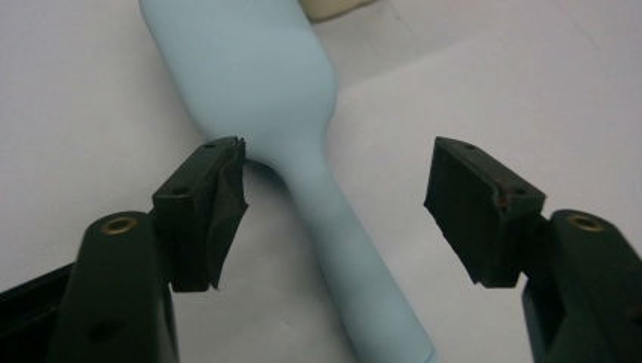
Q1. From the camera's point of view, is the hairbrush at (258,74) more than 200 mm away? Return a boolean.
A1. false

Q2. From the camera's point of view, is the surface at (273,209) more than 100 mm away? Return a boolean.
A2. true

Q3. From the camera's point of view, is the surface at (236,269) more than 200 mm away? Return a boolean.
A3. false

Q4. From the camera's point of view, is the surface at (383,191) more than 90 mm away? Return a boolean.
A4. true

Q5. From the camera's point of view, is the surface at (359,105) more than 300 mm away? Return a boolean.
A5. false

Q6. From the camera's point of view, is the surface at (391,152) more than 80 mm away? Return a boolean.
A6. true

Q7. Camera distance of the surface at (603,37)?
A7. 237 mm

